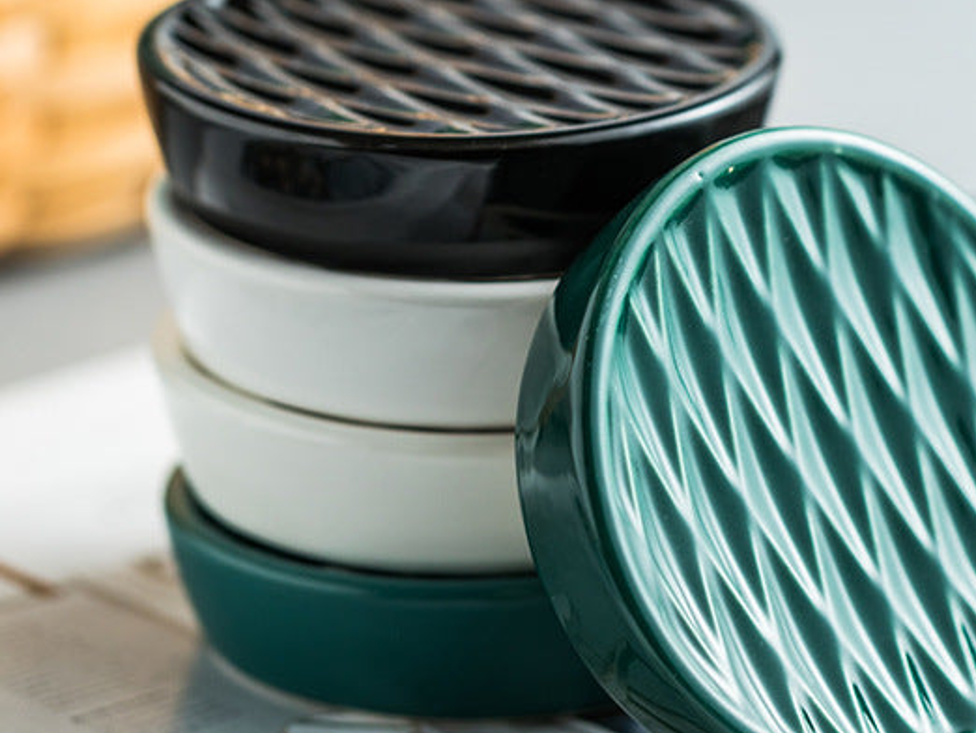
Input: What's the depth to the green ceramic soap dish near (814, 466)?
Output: 61.5 cm
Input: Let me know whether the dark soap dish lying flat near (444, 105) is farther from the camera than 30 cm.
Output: yes
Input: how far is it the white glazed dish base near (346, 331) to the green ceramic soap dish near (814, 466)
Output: 8.2 cm
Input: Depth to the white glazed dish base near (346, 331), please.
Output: 60.5 cm
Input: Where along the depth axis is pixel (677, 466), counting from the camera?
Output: 59.7 cm
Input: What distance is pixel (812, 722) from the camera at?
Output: 59.7 cm
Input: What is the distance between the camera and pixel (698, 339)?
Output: 60.5 cm
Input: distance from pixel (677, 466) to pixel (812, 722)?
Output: 4.8 cm
